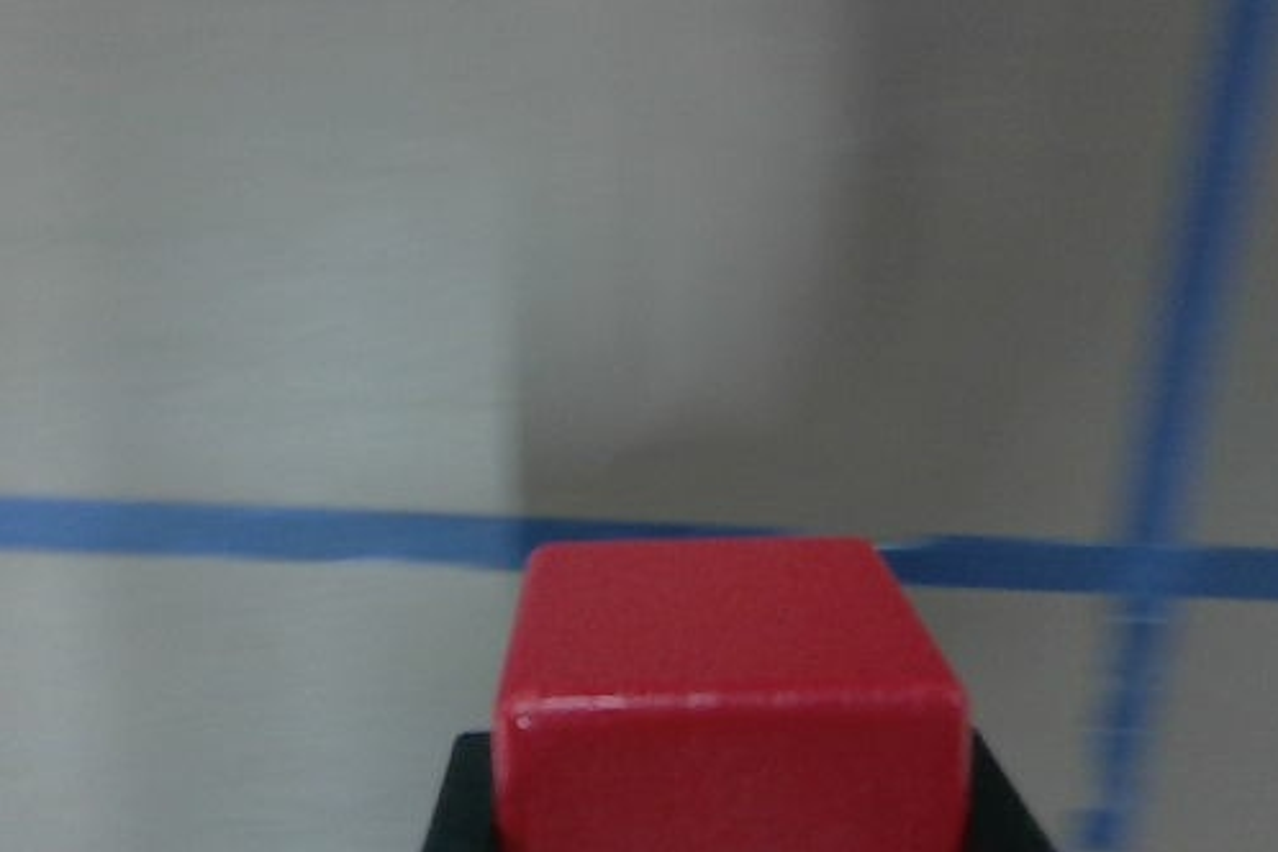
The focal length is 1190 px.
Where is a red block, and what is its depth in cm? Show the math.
Position in the image: (730, 727)
Endpoints: (496, 758), (968, 758)
Size in pixels = 968 - 496 = 472 px
True size ≈ 4.9 cm
Distance = focal length · true size / size in pixels = 1190 · 4.9 / 472 = 12.4 cm
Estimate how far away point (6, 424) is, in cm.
20.4
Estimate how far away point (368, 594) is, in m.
0.209
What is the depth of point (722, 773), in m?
0.122
